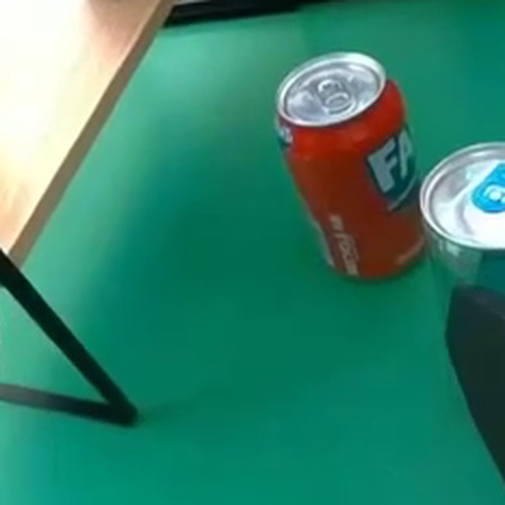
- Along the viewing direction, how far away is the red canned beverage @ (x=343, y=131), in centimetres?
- 33 centimetres
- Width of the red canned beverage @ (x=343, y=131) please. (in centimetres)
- 6 centimetres
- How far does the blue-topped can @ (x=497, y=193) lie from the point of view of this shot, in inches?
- 10 inches
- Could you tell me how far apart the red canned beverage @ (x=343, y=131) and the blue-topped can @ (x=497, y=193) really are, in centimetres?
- 9 centimetres
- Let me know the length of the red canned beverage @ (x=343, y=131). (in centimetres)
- 13 centimetres
